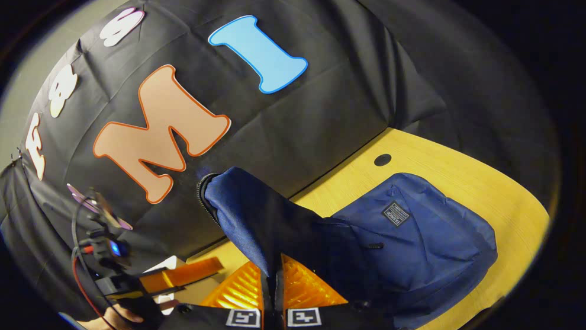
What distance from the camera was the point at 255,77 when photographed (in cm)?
45.4

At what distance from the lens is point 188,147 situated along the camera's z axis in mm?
456

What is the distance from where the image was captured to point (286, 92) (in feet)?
1.593

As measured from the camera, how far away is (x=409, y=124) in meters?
0.594

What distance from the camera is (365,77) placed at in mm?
514

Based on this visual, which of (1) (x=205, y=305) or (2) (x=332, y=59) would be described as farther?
(2) (x=332, y=59)

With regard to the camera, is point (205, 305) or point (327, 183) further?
point (327, 183)

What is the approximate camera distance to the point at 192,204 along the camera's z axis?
0.511 m

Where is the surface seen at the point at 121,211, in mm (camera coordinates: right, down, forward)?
(-590, 173, 435)

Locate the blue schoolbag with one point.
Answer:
(417, 242)

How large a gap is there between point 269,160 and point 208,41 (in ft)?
1.482

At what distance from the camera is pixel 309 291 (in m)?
0.083

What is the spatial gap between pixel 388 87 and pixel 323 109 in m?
0.259

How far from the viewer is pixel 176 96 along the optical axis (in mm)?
408

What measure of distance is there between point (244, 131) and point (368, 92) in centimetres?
41.4

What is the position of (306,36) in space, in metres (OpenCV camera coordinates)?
(0.052, -0.438, 0.445)

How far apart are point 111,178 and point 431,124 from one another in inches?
43.07

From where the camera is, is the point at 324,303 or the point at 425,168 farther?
the point at 425,168
